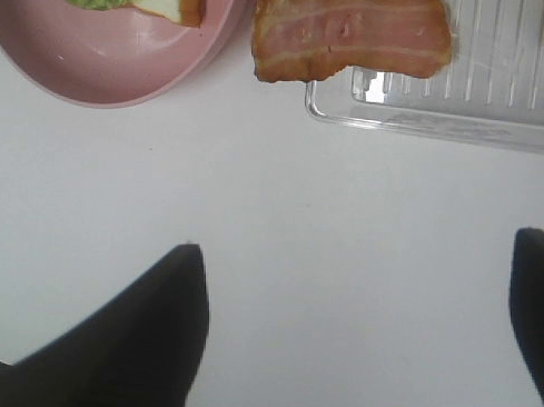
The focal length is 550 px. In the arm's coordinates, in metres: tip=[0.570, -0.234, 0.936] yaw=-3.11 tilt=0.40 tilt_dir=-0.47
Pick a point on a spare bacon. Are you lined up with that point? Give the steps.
Spare bacon: at (350, 31)
Going straight down, the gripper lands at: (465, 130)
Gap right in the image ≈ -0.057 m
Gap up in the image ≈ 0.052 m
Image right, in the arm's axes = (cos(yaw), sin(yaw)) = (cos(-3.11), sin(-3.11)) = (-1.000, -0.032)
Image up, in the arm's axes = (-sin(yaw), cos(yaw)) = (0.032, -1.000)
Move = gap right × image right + gap up × image up = -0.057 × (-1.000, -0.032) + 0.052 × (0.032, -1.000) = (0.059, -0.050) m
Target = tip + move = (0.570, -0.234) + (0.059, -0.050) = (0.629, -0.284) m
Distance to move = √(0.059² + (-0.050)²) = 0.077 m
Lined up (within 0.02 m)? 0.077 ≥ 0.02, so no
